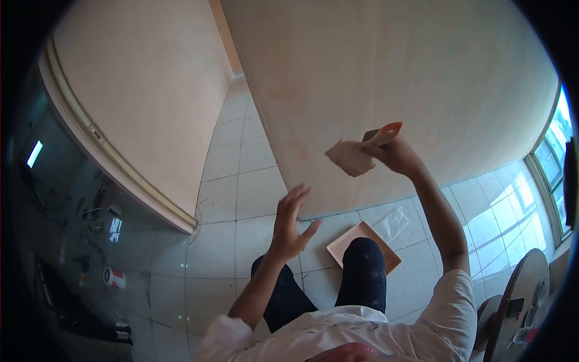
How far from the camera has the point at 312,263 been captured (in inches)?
37.07

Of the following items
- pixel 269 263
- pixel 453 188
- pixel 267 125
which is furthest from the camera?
pixel 453 188

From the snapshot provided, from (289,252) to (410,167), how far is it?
0.305 m

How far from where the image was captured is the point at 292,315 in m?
0.548

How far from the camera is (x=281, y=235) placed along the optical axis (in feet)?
1.279

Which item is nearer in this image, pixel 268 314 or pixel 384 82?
pixel 384 82

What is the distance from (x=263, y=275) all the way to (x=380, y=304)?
436mm

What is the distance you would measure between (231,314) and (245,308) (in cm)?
4.9

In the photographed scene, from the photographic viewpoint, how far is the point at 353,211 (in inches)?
41.40

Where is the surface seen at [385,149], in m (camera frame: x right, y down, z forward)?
(0.170, -0.063, 0.316)

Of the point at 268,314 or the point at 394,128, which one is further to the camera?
the point at 268,314

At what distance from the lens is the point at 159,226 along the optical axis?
1.157 meters

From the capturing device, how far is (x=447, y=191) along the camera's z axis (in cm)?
100.0

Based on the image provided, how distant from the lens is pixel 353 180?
86.4 cm

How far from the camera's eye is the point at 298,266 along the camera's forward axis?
37.69 inches

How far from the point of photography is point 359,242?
67.9 centimetres

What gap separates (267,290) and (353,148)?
38.1 cm

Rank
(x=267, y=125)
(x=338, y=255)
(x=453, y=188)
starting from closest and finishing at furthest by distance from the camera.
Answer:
(x=267, y=125)
(x=338, y=255)
(x=453, y=188)

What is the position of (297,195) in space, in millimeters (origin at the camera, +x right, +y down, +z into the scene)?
(7, 24, 398)

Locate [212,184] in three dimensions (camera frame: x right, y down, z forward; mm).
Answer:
(-647, 3, 1359)

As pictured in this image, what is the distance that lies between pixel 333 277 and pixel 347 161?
0.702 metres

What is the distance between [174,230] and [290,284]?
1043 millimetres

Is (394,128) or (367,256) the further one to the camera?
(367,256)
